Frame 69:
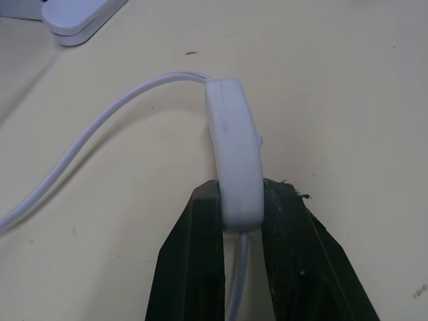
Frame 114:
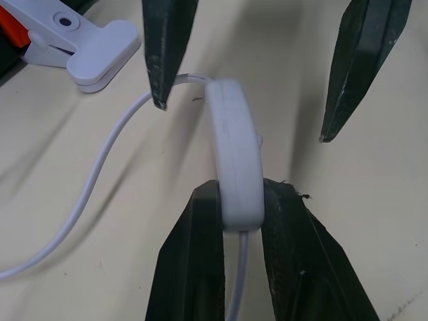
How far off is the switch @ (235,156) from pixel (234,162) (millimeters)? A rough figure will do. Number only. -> 2
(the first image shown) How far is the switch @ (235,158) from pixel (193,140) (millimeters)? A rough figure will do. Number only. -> 51
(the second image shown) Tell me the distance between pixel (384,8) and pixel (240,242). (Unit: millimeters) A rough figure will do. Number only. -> 85
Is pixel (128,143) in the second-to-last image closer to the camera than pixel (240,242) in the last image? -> no
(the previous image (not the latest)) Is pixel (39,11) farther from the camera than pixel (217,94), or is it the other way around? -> pixel (39,11)
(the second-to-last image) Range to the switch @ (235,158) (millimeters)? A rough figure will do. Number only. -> 85
